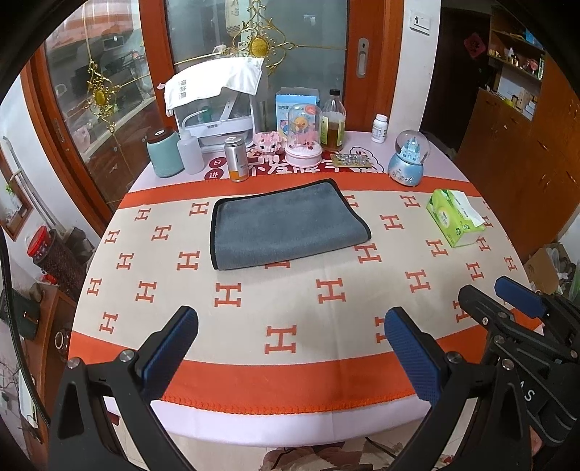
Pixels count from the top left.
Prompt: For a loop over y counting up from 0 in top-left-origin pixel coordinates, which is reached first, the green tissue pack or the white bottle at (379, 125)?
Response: The white bottle.

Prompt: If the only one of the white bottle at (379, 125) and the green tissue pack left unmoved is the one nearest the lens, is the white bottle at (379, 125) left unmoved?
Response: No.

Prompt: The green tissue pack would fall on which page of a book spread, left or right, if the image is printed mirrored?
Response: Left.

